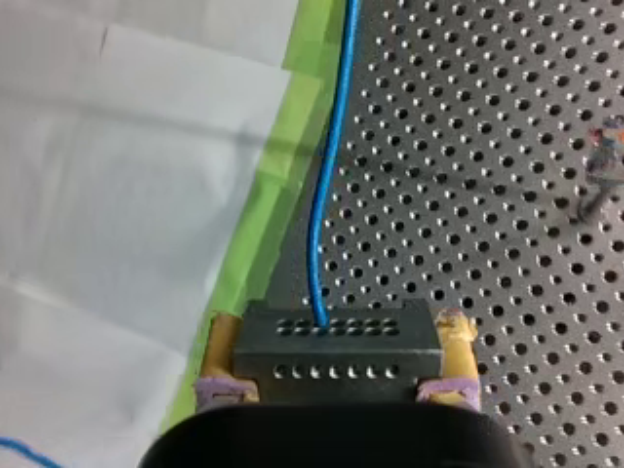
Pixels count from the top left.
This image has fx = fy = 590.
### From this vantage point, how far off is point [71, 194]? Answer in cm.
Roughly 49.6 cm.

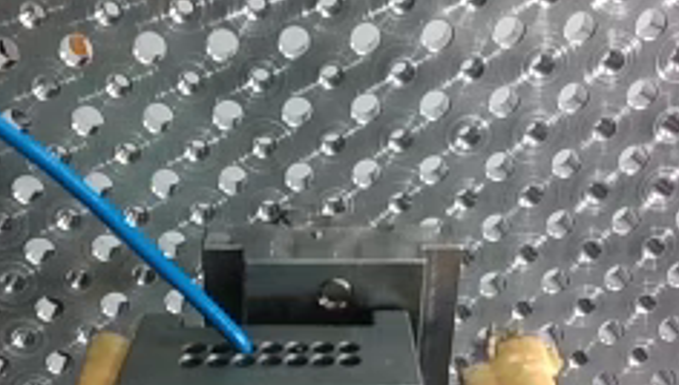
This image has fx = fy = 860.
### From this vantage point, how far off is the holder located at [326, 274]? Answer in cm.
Roughly 15.6 cm.

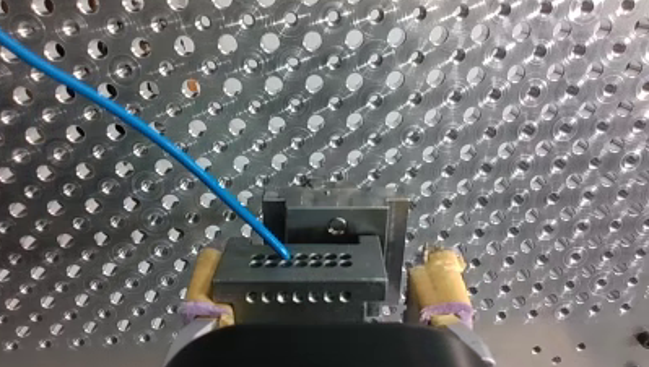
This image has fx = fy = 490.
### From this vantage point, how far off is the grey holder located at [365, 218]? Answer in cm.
Roughly 15.4 cm.

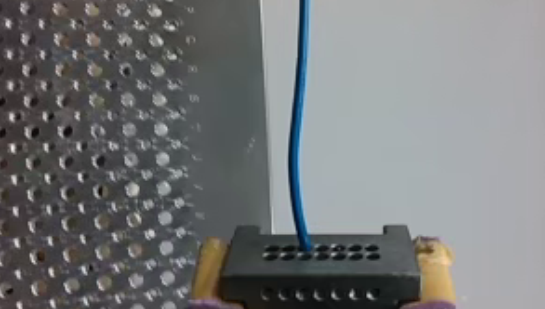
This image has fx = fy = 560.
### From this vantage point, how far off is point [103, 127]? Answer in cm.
Roughly 38.2 cm.

